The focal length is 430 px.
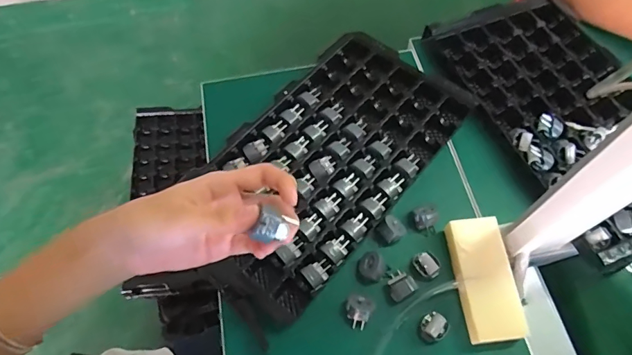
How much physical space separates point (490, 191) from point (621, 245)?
0.454ft

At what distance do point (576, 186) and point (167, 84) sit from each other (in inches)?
62.86

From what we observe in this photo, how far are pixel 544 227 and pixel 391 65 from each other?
283 mm

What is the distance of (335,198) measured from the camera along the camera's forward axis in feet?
1.56

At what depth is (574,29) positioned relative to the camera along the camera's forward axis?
57.7 centimetres

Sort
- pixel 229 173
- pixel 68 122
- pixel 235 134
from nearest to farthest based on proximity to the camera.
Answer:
pixel 229 173 < pixel 235 134 < pixel 68 122

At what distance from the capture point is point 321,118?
0.52 meters

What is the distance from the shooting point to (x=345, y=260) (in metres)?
0.46

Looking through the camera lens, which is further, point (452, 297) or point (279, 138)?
point (279, 138)

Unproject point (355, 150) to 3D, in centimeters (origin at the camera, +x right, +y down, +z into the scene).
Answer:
(4.7, -3.1, 49.9)

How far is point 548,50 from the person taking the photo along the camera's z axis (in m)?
0.57

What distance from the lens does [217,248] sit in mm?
318

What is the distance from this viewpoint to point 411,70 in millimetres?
559

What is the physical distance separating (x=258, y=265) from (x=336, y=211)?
4.06 inches

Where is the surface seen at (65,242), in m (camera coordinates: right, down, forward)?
(-0.183, 0.047, 0.311)

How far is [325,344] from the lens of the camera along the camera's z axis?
424mm

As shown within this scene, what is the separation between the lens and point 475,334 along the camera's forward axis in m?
0.42

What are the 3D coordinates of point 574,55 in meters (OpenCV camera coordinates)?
(0.338, -0.160, 0.559)

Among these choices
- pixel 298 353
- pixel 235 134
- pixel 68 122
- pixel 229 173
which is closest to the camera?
pixel 229 173

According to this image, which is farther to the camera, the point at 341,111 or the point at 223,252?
the point at 341,111

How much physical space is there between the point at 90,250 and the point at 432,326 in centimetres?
30.6

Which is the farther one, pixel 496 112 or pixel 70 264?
pixel 496 112

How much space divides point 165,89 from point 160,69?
0.08 m
